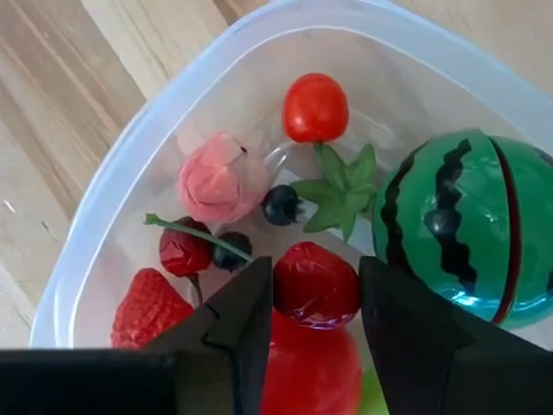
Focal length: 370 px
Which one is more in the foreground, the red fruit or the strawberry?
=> the red fruit
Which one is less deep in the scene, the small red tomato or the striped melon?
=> the striped melon
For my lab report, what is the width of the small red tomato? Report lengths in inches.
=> 1.0 inches
